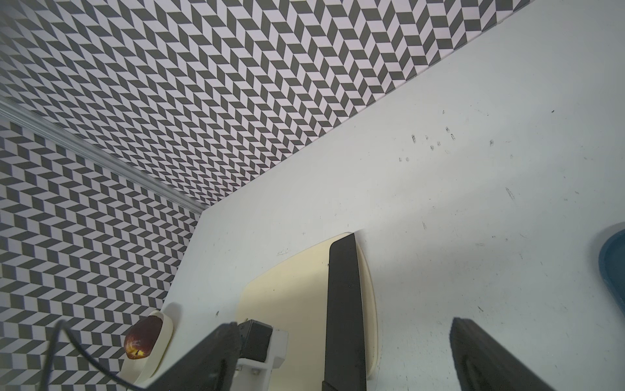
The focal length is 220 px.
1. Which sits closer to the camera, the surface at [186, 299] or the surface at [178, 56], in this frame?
The surface at [178, 56].
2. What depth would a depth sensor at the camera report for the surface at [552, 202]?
21.2 centimetres.
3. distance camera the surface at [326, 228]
37.7 centimetres.
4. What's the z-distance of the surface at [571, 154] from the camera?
22.2 centimetres.
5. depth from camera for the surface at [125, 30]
42.6 centimetres.
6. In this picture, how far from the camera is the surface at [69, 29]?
43.4 centimetres.
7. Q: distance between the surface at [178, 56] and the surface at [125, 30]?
9.2 centimetres.
